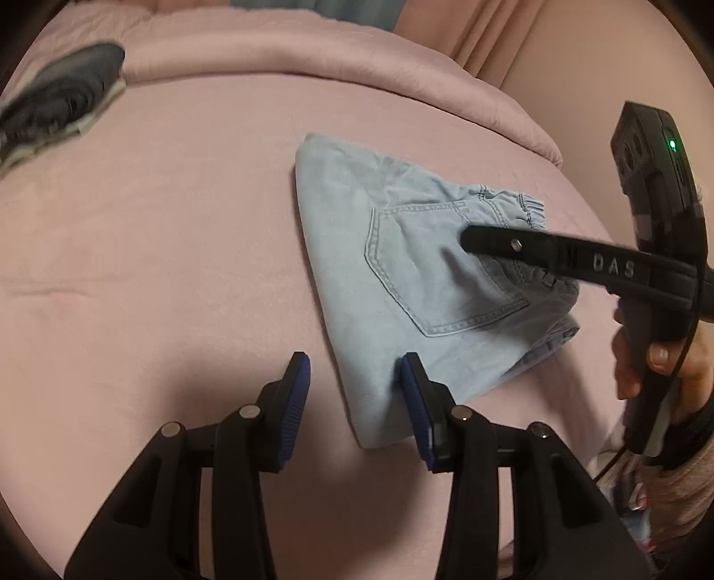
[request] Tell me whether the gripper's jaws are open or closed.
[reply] The gripper's jaws are open.
[request] How much farther from the viewer is pixel (503, 183) than pixel (221, 503)? I need it in millimetres.
[reply] 319 millimeters
[request] Which sits in front relative to the camera, pixel (226, 353) or pixel (226, 99)?
[reply] pixel (226, 353)
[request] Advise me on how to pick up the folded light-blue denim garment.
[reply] Pinch a folded edge and lift gently.
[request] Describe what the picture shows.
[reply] A gripper with blue-padded jaws is over a pink bed where a folded light-blue denim garment lies, with a person's hand holding another black device at the right and a dark bundle of cloth at the upper left.
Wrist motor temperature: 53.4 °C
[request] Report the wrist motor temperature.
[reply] The wrist motor temperature is 53.4 °C.
[request] When you look at this picture and think about how far things are from the camera, which would you say is nearer, the pink bed sheet located at (156, 250) or pixel (362, 205)?
[reply] the pink bed sheet located at (156, 250)
